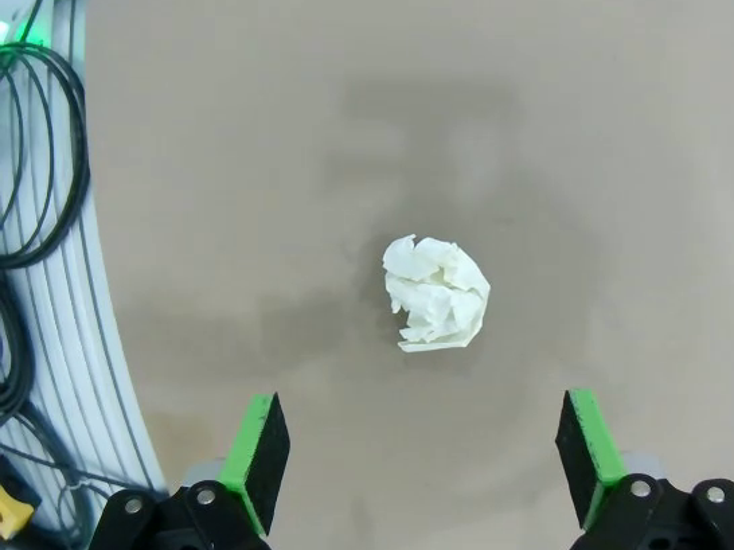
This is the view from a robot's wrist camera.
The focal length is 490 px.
<question>The white paper located at x=434, y=281: how wide?</question>
<answer>Approx. 4.2 cm</answer>
